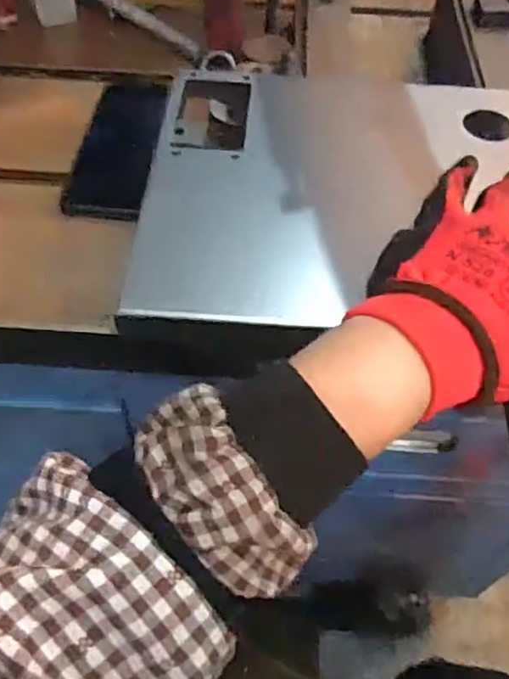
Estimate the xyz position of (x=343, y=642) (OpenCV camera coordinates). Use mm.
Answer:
(144, 483, 1085)

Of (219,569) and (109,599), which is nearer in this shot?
(109,599)

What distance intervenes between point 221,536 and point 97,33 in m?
0.624

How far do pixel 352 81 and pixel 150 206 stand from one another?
0.161 meters

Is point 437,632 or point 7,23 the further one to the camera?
point 437,632

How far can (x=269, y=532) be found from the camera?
0.232 meters

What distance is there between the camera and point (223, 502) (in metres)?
0.228

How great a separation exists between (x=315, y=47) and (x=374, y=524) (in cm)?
74.4

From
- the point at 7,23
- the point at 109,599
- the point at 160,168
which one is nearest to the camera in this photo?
the point at 109,599

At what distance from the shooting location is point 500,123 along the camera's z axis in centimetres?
39.1

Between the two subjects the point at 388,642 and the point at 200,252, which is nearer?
the point at 200,252

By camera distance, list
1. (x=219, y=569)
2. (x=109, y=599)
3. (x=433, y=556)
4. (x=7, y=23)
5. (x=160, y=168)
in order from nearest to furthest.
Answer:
(x=109, y=599)
(x=219, y=569)
(x=160, y=168)
(x=7, y=23)
(x=433, y=556)

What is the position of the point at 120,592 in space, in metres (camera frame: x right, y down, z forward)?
(-0.043, 0.080, 0.215)

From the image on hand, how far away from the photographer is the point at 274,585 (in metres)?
0.254

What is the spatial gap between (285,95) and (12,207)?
251mm

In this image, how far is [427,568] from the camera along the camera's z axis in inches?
39.28

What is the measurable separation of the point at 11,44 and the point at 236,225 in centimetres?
46.6

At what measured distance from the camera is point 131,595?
216 mm

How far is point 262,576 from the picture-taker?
251 mm

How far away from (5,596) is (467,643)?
1.022 metres

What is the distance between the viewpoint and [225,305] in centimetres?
38.3

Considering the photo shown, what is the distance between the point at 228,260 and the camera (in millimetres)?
382

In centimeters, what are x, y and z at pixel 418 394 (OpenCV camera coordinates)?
(6.5, 2.1, 25.8)
